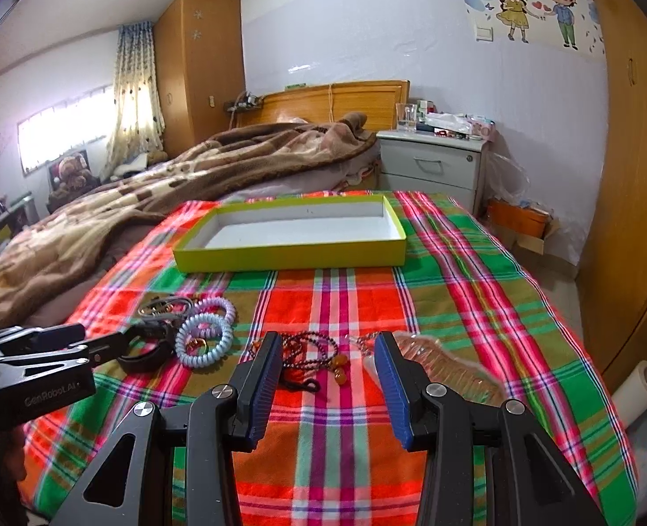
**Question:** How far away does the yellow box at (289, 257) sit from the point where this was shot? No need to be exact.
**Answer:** Approx. 30 cm

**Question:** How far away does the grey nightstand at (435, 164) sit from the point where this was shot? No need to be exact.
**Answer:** Approx. 88 cm

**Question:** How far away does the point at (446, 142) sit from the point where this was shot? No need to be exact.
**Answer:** Approx. 81 cm

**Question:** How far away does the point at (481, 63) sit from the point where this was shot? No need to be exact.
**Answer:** Approx. 91 cm

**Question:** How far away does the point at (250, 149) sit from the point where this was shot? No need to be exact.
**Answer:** Approx. 117 cm

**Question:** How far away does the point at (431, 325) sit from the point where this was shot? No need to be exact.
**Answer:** Approx. 22 cm

